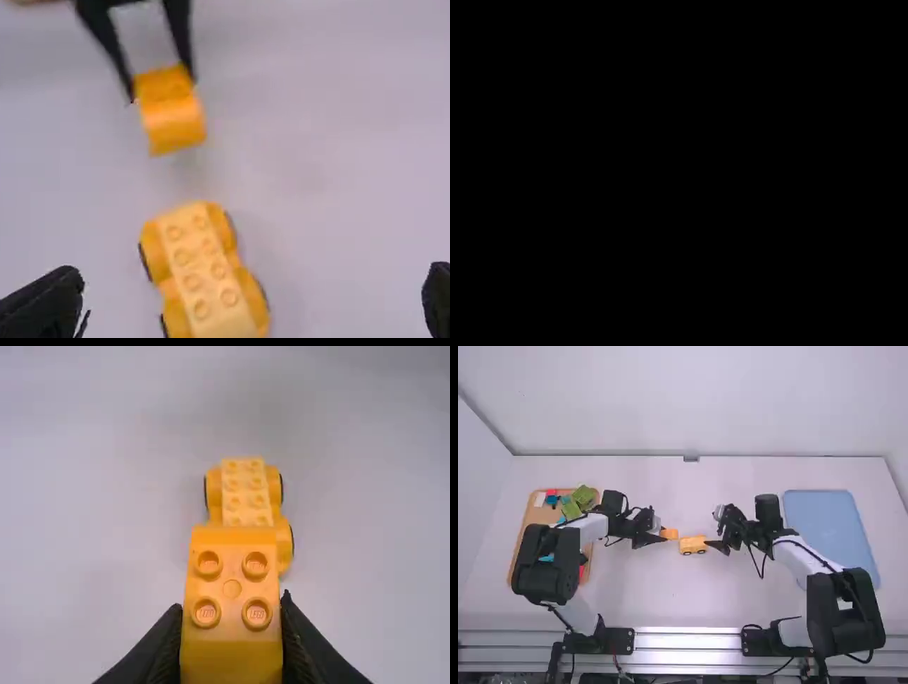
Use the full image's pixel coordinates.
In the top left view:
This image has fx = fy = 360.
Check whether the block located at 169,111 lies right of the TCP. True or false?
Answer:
False.
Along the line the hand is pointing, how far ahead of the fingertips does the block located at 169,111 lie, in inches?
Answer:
4.5 in.
